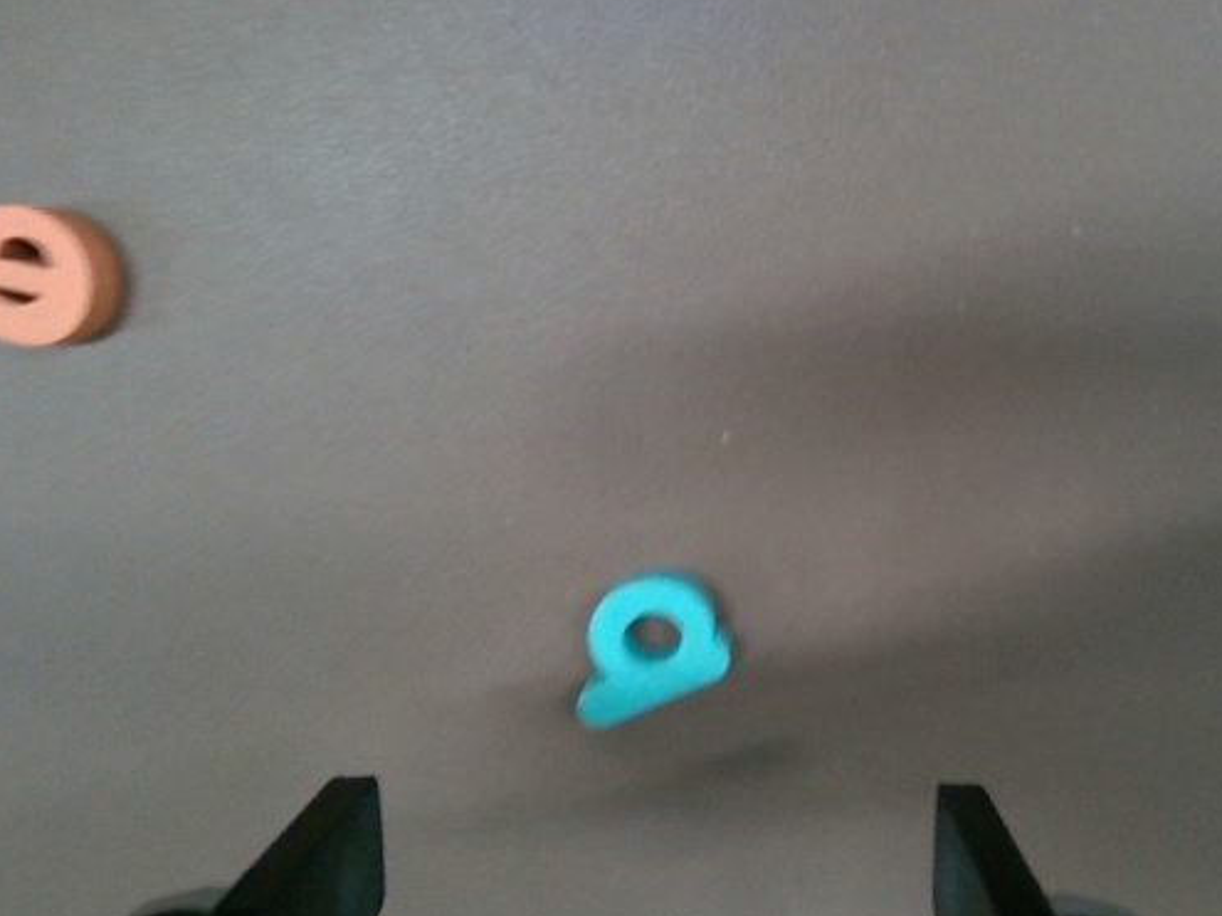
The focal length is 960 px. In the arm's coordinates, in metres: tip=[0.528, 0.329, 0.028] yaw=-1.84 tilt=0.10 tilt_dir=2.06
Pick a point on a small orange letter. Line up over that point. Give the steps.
Small orange letter: pixel (38, 275)
Where the gripper would land: (686, 723)
Gap right in the picture ≈ -0.117 m
Gap up in the picture ≈ 0.091 m
Picture right, in the arm's axes = (cos(yaw), sin(yaw)) = (cos(-1.84), sin(-1.84)) = (-0.266, -0.964)
Picture up, in the arm's axes = (-sin(yaw), cos(yaw)) = (0.964, -0.266)
Move = gap right × picture right + gap up × picture up = -0.117 × (-0.266, -0.964) + 0.091 × (0.964, -0.266) = (0.119, 0.089) m
Target = tip + move = (0.528, 0.329) + (0.119, 0.089) = (0.647, 0.418) m
Length of the move = √(0.119² + 0.089²) = 0.149 m
Already lined up (within 0.02 m)? 0.149 ≥ 0.02, so no
